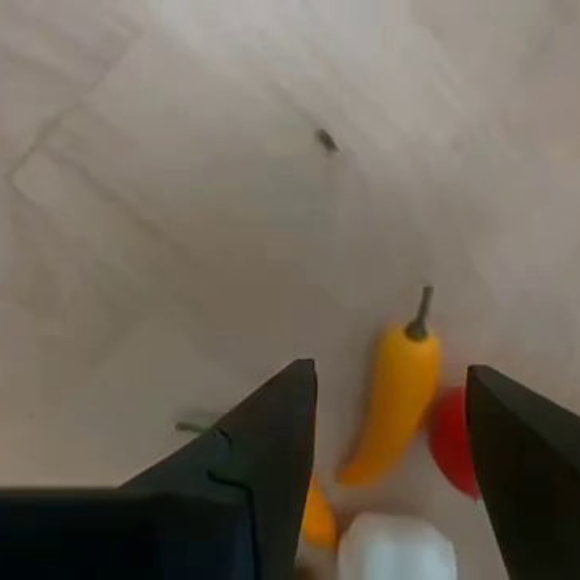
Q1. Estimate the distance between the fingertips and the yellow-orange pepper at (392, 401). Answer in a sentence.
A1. Right now, the yellow-orange pepper at (392, 401) is 2.8 cm from the gripper tips.

